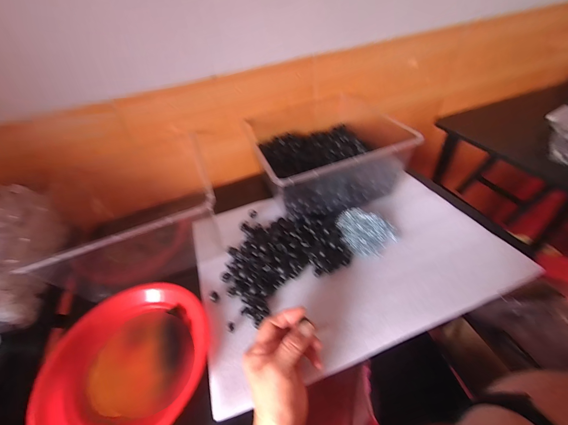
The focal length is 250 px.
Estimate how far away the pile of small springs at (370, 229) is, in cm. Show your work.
Edge pixels: (340, 231), (396, 231)
Actual size ≈ 10.6 cm
Size in the image = 396 − 340 = 56 px
Depth = focal length × actual size / size in the image = 250 × 10.6 / 56 = 47.3 cm
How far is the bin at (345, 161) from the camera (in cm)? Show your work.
Edge pixels: (250, 140), (424, 140)
Actual size ≈ 39.8 cm
Size in the image = 424 − 250 = 174 px
Depth = focal length × actual size / size in the image = 250 × 39.8 / 174 = 57.2 cm
